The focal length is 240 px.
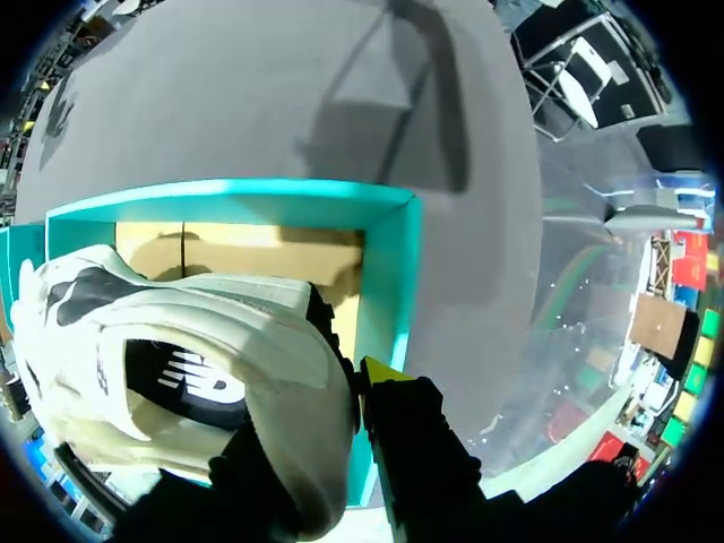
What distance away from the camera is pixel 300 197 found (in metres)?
0.119

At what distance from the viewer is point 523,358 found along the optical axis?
0.318 metres

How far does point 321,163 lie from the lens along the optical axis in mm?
244

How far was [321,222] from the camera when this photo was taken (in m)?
0.204

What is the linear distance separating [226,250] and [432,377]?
30.8cm

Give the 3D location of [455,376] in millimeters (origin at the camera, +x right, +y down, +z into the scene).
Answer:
(148, 153, 302)

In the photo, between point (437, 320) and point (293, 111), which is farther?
point (437, 320)

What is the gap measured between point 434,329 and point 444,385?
3.80 inches

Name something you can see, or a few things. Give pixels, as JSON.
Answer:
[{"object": "shoe", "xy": [194, 362]}]

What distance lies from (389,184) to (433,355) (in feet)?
0.729

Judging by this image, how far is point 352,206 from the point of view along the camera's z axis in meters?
0.135

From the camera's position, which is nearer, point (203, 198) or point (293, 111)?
point (203, 198)

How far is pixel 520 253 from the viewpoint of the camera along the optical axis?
0.947 ft

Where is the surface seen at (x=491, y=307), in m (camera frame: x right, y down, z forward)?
(0.193, 0.051, 0.293)

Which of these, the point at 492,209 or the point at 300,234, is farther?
the point at 492,209

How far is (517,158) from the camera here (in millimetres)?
269

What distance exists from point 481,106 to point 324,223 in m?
0.292

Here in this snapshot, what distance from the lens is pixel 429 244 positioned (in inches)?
10.61
